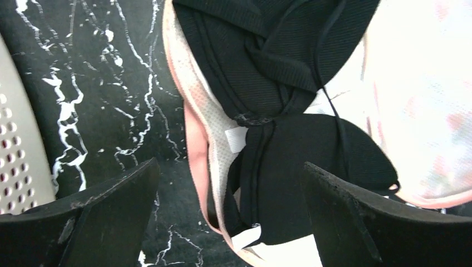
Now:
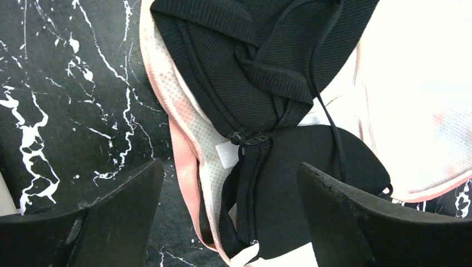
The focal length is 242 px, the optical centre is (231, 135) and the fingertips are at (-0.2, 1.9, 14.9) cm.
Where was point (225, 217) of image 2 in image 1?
[230, 198]
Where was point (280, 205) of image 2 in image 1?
[283, 190]
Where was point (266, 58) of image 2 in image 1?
[273, 48]
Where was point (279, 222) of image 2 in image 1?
[281, 208]
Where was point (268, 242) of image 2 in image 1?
[270, 227]
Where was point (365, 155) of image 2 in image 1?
[371, 149]
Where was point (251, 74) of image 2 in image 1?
[259, 63]
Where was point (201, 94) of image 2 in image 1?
[213, 80]
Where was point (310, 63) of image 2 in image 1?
[314, 54]
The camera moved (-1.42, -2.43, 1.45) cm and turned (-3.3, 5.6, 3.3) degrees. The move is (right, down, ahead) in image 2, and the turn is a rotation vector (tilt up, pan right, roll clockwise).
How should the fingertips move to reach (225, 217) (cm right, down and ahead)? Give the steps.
In image 1: (230, 198)
Lens distortion: small
Without the rotation = (230, 198) rotated by (3.3, -5.6, -3.3) degrees = (210, 184)
Shift in y = 184 − 217 = -33 px
Pixels from centre = 184 − 135 = 49 px
Depth = (focal length × move down − pixels from centre × move ahead) / shift = (242 × (-2.43) − 49 × 1.45) / (-33) = (-588.06 − 71.05) / (-33) = -659.11 / (-33) = 20.0 cm
Right of the camera = (x − centre x) × depth / focal length = (225 − 231) × 20.0 / 242 = -0.5 cm
Down from the camera = (y − centre y) × depth / focal length = (217 − 135) × 20.0 / 242 = 6.8 cm
Offset = (right, down, depth) − fingertips = (-0.5, 6.8, 20.0) − (-0.2, 1.9, 14.9) = (-0.3, 4.9, 5.1) cm
If I closed now, would that point be between the fingertips? no
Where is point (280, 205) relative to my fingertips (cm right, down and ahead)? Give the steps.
In image 1: (283, 190)
Lens distortion: small
Without the rotation = (283, 190) rotated by (3.3, -5.6, -3.3) degrees = (261, 172)
Shift in y = 172 − 205 = -33 px
Pixels from centre = 172 − 135 = 37 px
Depth = (focal length × move down − pixels from centre × move ahead) / shift = (242 × (-2.43) − 37 × 1.45) / (-33) = (-588.06 − 53.65) / (-33) = -641.71 / (-33) = 19.4 cm
Right of the camera = (x − centre x) × depth / focal length = (280 − 231) × 19.4 / 242 = 3.9 cm
Down from the camera = (y − centre y) × depth / focal length = (205 − 135) × 19.4 / 242 = 5.6 cm
Offset = (right, down, depth) − fingertips = (3.9, 5.6, 19.4) − (-0.2, 1.9, 14.9) = (4.1, 3.7, 4.5) cm
If I closed now, would that point be between the fingertips? no
